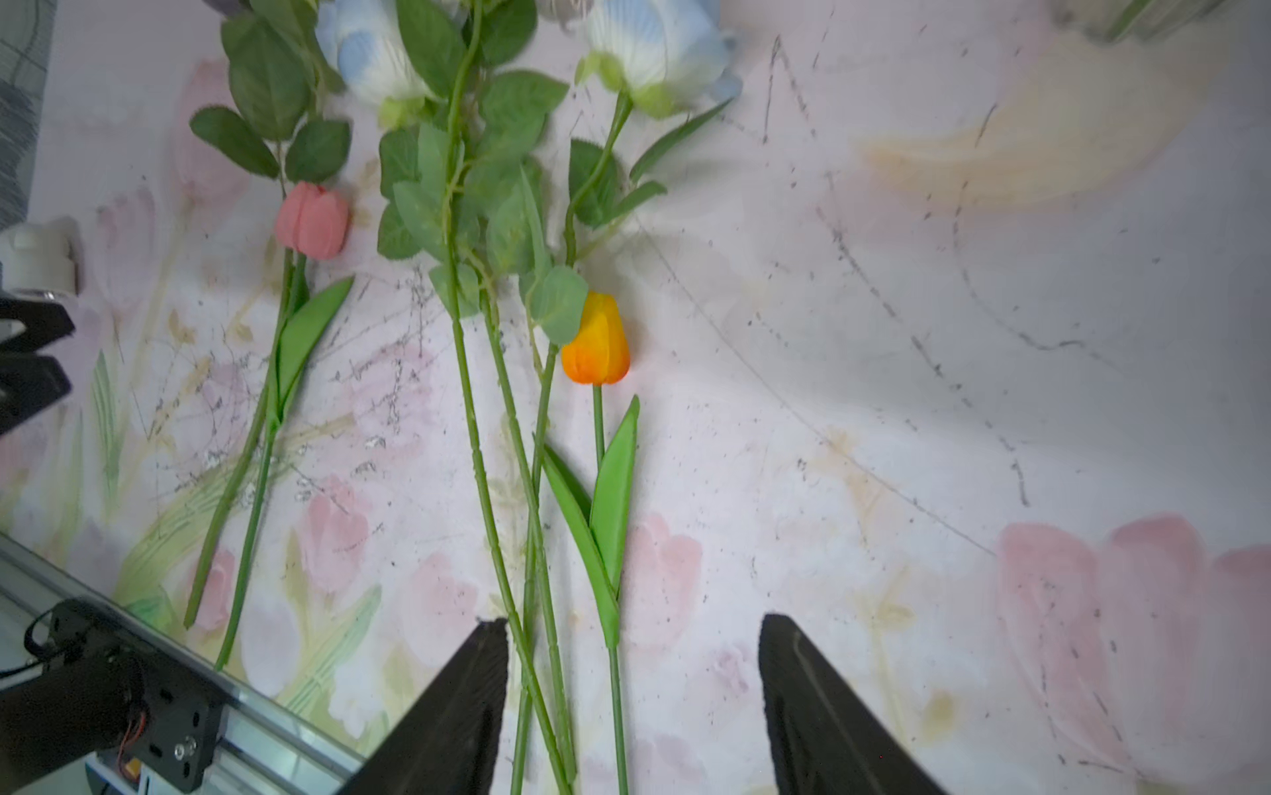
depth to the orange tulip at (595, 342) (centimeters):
22.0
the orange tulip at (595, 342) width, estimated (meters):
0.029
